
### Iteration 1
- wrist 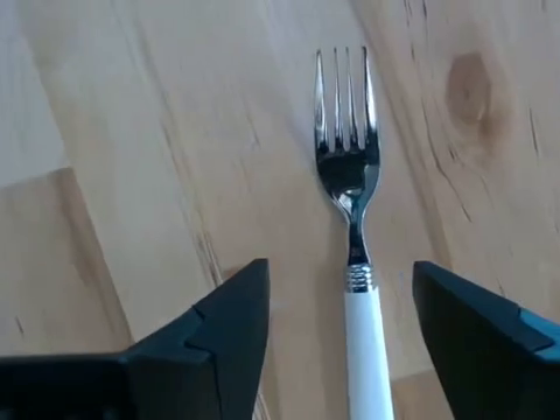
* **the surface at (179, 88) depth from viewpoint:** 14.5cm

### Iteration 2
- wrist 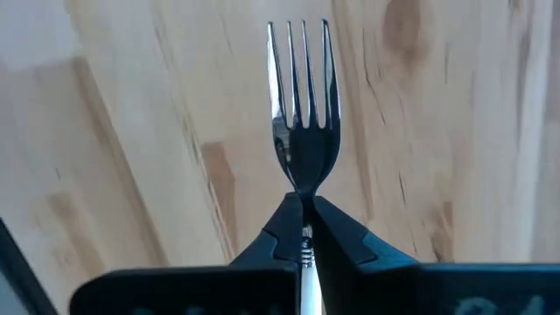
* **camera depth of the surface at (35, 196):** 16.8cm

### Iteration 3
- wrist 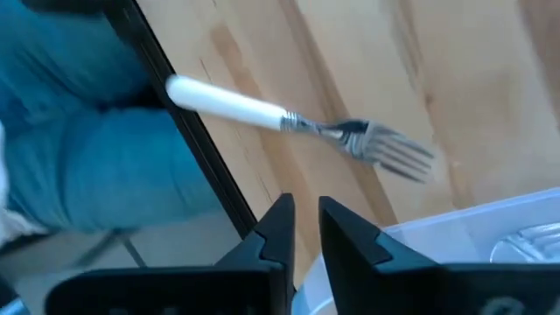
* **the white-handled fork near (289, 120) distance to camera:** 17.5cm

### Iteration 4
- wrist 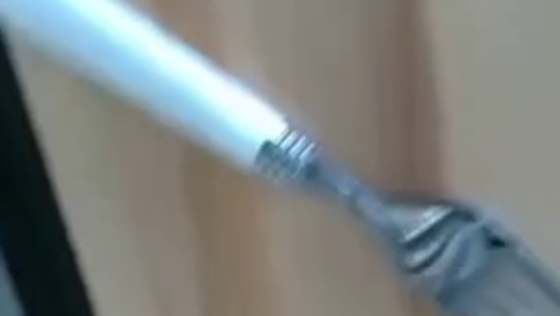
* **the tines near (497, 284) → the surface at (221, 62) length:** 7.5cm

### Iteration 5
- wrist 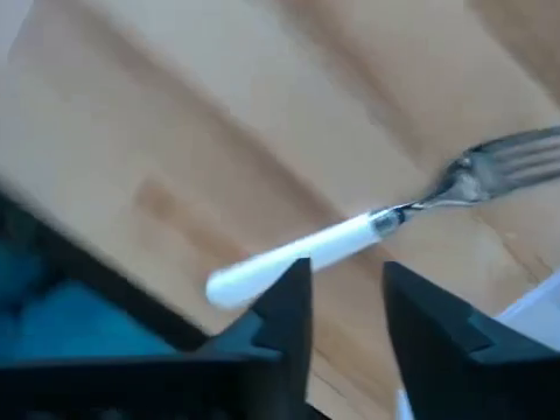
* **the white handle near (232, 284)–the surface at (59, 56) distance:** 11.5cm
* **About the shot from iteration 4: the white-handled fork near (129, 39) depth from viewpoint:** 15.1cm
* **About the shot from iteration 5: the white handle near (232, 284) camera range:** 17.7cm
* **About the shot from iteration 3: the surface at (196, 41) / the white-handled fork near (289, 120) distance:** 7.8cm
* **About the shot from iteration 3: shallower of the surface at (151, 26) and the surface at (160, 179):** the surface at (151, 26)
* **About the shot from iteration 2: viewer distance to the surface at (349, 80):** 13.8cm
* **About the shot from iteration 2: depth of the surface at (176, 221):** 16.9cm
